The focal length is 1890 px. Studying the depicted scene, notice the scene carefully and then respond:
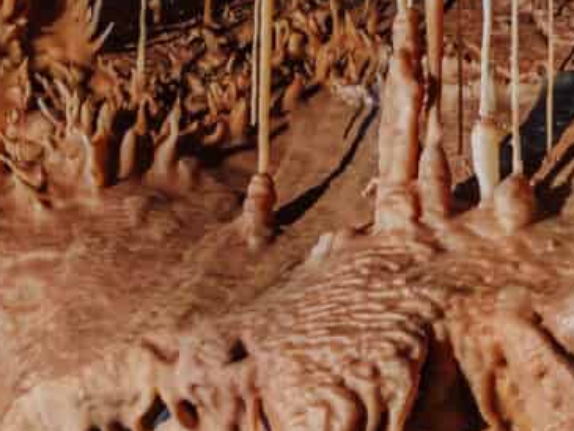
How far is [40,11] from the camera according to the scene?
20.5 ft

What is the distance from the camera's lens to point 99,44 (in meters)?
6.16

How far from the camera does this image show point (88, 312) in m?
5.37

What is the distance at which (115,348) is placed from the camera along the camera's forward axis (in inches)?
203

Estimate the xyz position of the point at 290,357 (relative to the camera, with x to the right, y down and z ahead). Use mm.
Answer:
(8, 358, 4756)

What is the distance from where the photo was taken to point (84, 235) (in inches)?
224

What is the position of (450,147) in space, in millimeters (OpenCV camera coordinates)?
(479, -200, 5551)

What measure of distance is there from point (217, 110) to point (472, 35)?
2.82 ft

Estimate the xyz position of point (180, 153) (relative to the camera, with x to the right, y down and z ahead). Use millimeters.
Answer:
(-337, -195, 5999)

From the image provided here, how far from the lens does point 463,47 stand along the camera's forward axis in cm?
600

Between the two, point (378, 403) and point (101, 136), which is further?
point (101, 136)

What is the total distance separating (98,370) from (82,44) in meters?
1.42

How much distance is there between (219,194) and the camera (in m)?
5.84

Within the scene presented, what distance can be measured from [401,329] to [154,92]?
1765mm

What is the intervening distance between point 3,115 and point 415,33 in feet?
4.89

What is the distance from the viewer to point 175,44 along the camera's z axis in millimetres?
6328

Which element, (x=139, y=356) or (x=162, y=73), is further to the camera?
(x=162, y=73)

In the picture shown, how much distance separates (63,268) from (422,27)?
130 centimetres

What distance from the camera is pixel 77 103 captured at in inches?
236

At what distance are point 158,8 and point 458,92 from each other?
1288mm
